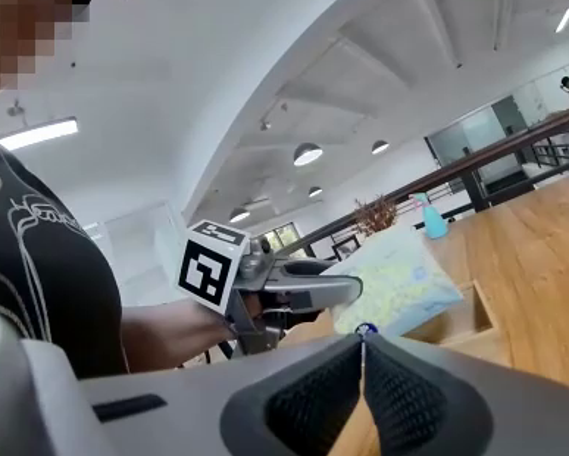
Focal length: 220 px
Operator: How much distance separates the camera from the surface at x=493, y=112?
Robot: 4.3 m
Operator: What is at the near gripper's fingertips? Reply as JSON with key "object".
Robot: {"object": "small dark blue and white item"}
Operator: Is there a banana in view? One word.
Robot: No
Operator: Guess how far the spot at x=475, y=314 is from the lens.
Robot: 0.2 m
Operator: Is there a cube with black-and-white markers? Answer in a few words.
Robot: Yes, on the other gripper
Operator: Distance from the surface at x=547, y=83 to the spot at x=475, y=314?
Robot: 7.6 m
